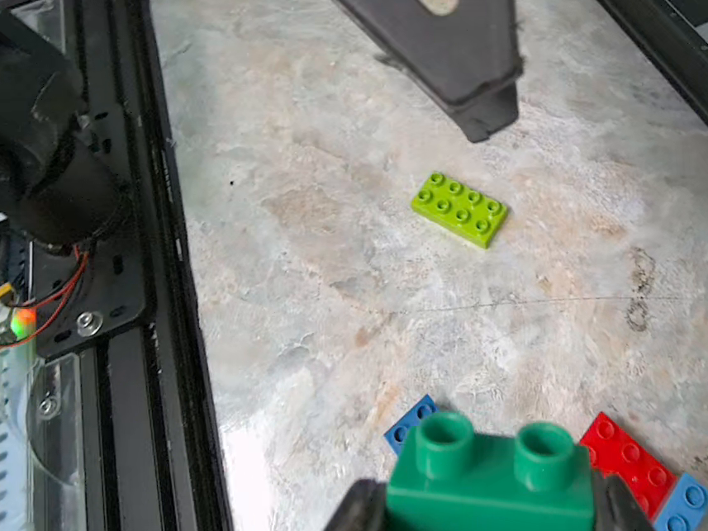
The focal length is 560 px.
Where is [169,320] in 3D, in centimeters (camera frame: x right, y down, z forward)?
(-11.8, 3.1, 41.6)

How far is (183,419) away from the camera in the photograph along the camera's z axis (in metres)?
0.38

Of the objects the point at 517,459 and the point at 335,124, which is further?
the point at 335,124

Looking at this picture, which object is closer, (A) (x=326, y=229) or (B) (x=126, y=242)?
(A) (x=326, y=229)

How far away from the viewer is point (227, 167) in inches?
17.99

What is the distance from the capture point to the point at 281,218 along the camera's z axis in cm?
42.3

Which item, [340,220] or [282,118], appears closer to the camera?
[340,220]

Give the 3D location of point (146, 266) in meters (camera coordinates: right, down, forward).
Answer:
(-0.139, -0.003, 0.433)

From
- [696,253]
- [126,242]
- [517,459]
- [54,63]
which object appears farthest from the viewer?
[126,242]

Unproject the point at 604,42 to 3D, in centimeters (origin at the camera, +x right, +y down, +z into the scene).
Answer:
(20.9, -17.4, 42.0)

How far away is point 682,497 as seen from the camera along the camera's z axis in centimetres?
24.9

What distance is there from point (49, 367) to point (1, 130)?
147mm

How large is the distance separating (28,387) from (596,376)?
0.36 m

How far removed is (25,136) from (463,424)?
0.35m

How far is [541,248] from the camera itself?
1.176 feet

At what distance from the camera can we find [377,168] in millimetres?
421

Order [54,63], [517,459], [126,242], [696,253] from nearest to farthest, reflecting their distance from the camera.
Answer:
[517,459] < [696,253] < [54,63] < [126,242]

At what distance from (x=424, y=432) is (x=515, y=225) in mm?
298

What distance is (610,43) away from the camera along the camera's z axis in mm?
419

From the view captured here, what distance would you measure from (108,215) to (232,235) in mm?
89

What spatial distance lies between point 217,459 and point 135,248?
15.4 centimetres

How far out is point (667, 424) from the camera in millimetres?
296

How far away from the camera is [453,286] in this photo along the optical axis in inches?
14.34
